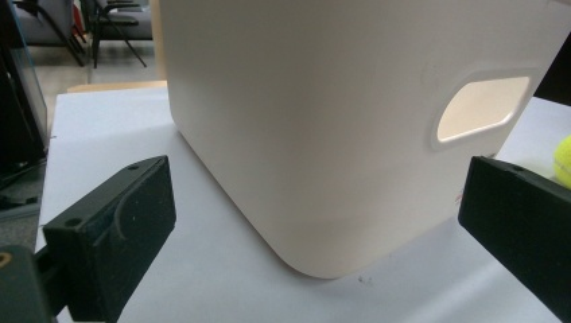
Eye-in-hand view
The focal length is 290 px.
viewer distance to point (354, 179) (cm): 13
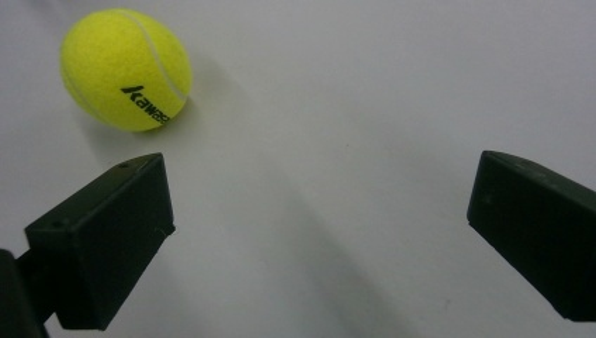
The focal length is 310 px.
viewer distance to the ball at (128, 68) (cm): 15
